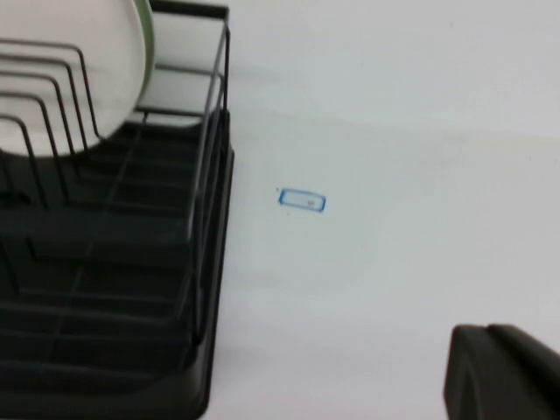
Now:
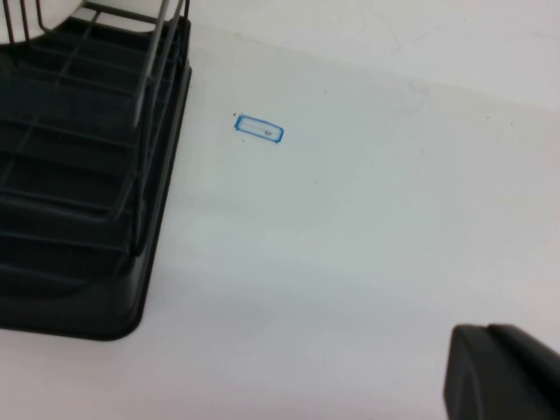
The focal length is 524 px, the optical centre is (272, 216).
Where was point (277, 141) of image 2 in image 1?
[320, 210]
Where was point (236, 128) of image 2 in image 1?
[280, 202]
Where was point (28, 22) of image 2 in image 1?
[85, 131]
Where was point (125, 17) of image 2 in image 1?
[170, 114]
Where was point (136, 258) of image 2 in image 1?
[198, 347]
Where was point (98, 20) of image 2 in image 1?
[147, 121]
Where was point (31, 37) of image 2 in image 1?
[88, 145]
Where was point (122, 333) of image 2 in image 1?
[194, 417]
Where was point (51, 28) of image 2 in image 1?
[106, 136]
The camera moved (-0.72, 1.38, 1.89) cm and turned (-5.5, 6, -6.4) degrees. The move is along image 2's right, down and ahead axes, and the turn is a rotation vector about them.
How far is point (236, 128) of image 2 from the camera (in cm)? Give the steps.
Same point in image 1: (280, 202)
Lens distortion: small
Corrected for the turn = (280, 202) rotated by (5.5, -6, 6.4) degrees = (229, 149)
Disparity in y = 149 - 128 = 21 px
Pixels from centre = 149 - 216 = -67 px
Depth = (focal length · move down - pixels from centre · move ahead) / disparity = (524 · 1.38 - (-67) · 1.89) / 21 = (723.12 - (-126.63)) / 21 = 849.75 / 21 = 40.5 cm
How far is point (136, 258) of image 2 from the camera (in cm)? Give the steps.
Same point in image 1: (198, 347)
Lens distortion: small
Corrected for the turn = (198, 347) rotated by (5.5, -6, 6.4) degrees = (131, 285)
Disparity in y = 285 - 258 = 27 px
Pixels from centre = 285 - 216 = 69 px
Depth = (focal length · move down - pixels from centre · move ahead) / disparity = (524 · 1.38 - 69 · 1.89) / 27 = (723.12 - 130.41) / 27 = 592.71 / 27 = 22.0 cm
